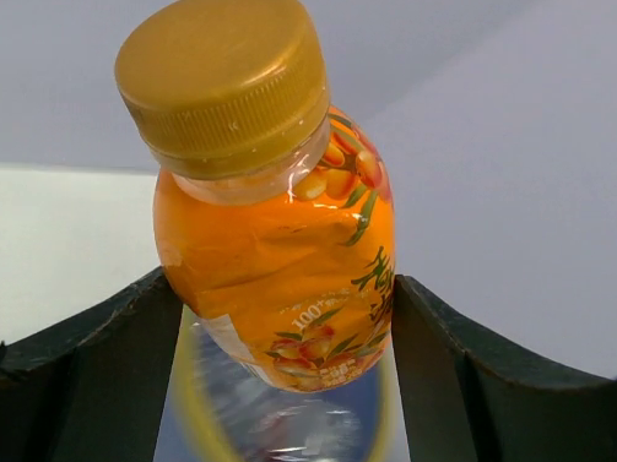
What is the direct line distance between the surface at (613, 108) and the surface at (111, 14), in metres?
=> 0.575 m
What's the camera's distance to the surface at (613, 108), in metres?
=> 0.586 m
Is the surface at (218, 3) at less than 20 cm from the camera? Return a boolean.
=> true
